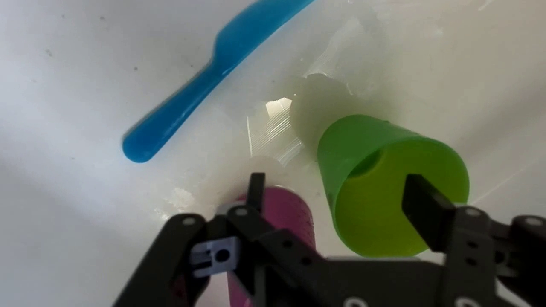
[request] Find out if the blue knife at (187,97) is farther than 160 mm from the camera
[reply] yes
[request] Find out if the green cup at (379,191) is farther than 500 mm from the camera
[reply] no
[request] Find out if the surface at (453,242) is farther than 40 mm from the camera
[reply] yes
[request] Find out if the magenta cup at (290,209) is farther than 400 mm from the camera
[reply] no
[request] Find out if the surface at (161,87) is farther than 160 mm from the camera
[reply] yes
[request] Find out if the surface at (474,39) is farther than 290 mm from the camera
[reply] no
